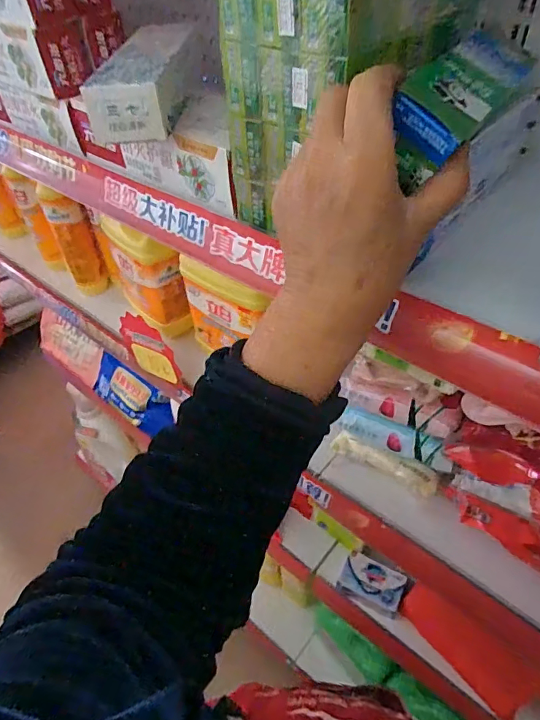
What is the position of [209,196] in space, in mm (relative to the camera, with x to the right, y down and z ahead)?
(-53, -144, 410)

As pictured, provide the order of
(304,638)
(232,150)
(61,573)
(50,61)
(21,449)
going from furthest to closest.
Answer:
(21,449)
(304,638)
(50,61)
(232,150)
(61,573)

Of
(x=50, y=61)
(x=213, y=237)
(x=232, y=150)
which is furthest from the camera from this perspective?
(x=50, y=61)

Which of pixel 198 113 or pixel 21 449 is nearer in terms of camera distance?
pixel 198 113

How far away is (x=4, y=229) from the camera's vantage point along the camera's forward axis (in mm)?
973

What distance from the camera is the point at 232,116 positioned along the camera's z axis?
0.34 m

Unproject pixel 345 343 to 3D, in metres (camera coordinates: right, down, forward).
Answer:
(0.040, -0.009, 0.250)

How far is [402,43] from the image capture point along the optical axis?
294 millimetres

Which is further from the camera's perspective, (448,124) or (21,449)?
(21,449)

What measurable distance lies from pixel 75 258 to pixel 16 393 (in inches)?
49.99

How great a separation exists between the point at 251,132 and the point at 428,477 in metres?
0.40

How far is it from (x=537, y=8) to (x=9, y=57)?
1.666ft

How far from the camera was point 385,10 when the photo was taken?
0.873ft

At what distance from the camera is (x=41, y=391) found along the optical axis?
1.86 metres

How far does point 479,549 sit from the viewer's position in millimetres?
482

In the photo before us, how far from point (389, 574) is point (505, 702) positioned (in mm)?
211

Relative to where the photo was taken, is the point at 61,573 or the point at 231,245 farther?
the point at 231,245

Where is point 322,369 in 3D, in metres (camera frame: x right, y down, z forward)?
(0.029, 0.005, 0.255)

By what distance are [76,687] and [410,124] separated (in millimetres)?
324

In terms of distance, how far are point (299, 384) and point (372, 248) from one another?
81 mm

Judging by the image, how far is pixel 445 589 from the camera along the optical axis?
20.30 inches

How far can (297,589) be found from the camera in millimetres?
1099

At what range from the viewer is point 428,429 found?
498 millimetres
